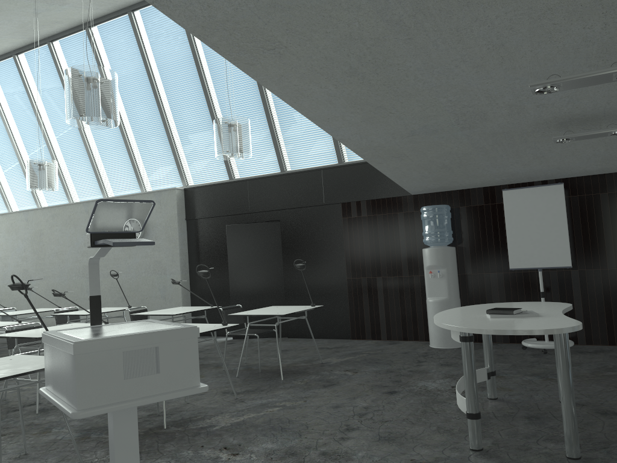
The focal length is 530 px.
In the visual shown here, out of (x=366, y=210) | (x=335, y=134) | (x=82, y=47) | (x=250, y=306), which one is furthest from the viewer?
(x=82, y=47)

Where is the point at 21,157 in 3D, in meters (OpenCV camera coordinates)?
(-5.80, -1.50, 10.83)

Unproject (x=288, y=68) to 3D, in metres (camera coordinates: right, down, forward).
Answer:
(-0.14, -1.19, 3.89)

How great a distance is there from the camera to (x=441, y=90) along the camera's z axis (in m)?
4.19

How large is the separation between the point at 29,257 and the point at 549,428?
34.1 feet

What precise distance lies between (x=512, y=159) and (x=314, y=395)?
327 cm

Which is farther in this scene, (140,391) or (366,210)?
(366,210)

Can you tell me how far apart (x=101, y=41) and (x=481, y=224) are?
22.4ft

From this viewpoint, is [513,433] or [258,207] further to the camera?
[258,207]

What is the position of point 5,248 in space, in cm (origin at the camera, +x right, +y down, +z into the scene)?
(-640, 35, 1128)

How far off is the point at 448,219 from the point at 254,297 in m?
3.32

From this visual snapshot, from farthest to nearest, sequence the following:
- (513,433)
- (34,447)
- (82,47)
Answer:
1. (82,47)
2. (34,447)
3. (513,433)

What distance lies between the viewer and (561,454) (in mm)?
3063

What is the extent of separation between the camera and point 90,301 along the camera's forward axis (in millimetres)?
2621

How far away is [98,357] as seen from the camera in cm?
206

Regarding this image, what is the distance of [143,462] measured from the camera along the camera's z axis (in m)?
3.32

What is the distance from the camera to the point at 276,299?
8.33 meters

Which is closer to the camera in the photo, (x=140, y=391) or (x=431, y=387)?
(x=140, y=391)

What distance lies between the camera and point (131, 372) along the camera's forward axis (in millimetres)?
2143

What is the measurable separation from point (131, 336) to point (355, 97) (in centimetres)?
288

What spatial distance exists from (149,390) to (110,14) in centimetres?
819

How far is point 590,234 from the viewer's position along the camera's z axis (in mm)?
6241

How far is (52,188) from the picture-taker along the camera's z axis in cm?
681
